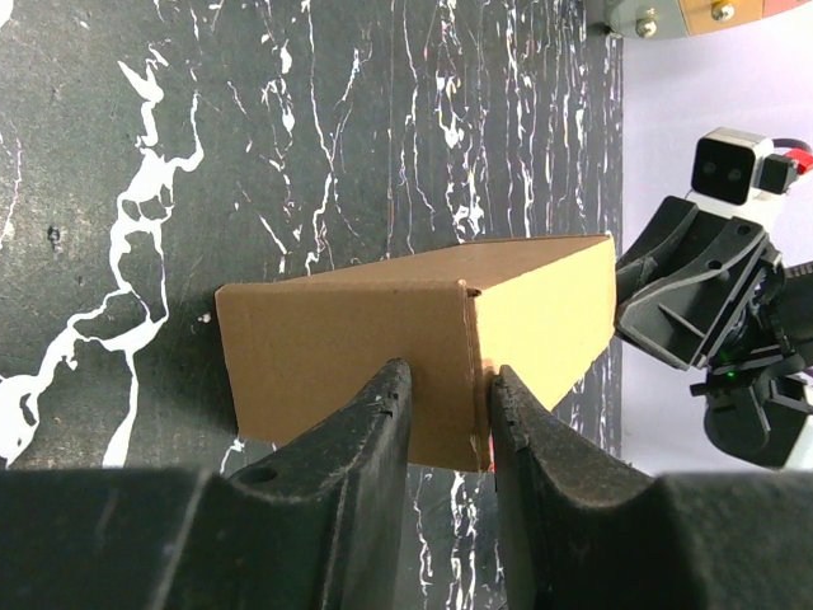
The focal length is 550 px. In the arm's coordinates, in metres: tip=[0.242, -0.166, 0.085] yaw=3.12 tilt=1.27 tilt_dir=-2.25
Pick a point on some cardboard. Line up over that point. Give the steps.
Cardboard: at (468, 308)
Spot straight below the gripper: (238, 360)
Gap right in the image ≈ -0.008 m, ignoring height (the point only appears right of the landing spot because of the viewpoint)
Gap up in the image ≈ 0.018 m
Image right, in the arm's axes = (cos(yaw), sin(yaw)) = (cos(3.12), sin(3.12)) = (-1.000, 0.022)
Image up, in the arm's axes = (-sin(yaw), cos(yaw)) = (-0.022, -1.000)
Move = gap right · image right + gap up · image up = -0.008 · (-1.000, 0.022) + 0.018 · (-0.022, -1.000) = (0.008, -0.018) m
New position = tip + move = (0.242, -0.166) + (0.008, -0.018) = (0.250, -0.184) m
Length of the move = √(0.008² + (-0.018)²) = 0.01970 m
Lined up before the move (within 0.02 m)? 0.01970 < 0.02, so yes
